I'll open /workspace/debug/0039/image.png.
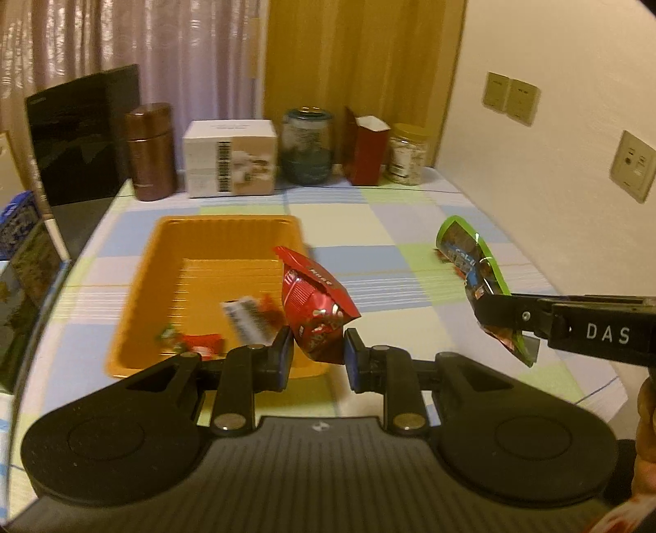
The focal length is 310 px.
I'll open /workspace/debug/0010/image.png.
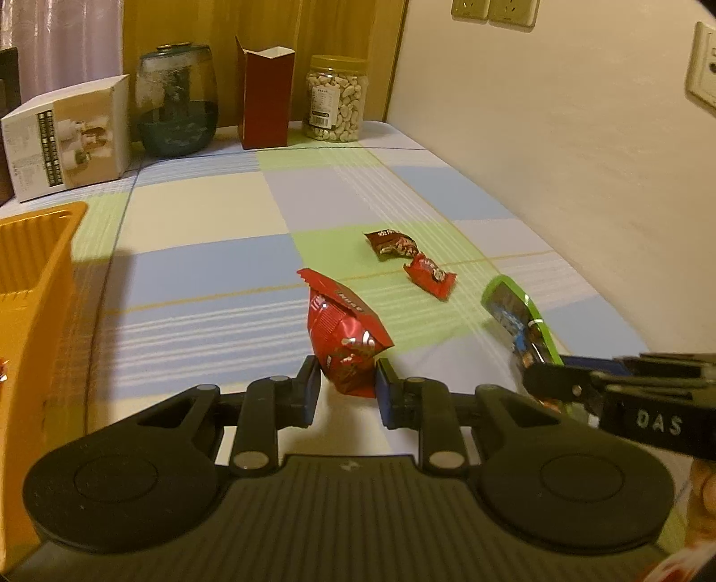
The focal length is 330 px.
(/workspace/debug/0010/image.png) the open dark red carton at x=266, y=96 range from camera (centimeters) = 39.6
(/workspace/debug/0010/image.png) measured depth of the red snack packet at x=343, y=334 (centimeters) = 13.2
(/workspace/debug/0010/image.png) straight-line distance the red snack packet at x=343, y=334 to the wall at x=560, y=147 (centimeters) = 35.5
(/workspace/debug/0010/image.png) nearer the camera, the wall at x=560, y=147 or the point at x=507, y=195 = wall at x=560, y=147
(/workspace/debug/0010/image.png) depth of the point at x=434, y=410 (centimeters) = 8.1
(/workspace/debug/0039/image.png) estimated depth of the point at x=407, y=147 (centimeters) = 67.1
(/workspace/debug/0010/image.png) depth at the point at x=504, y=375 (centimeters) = 20.7
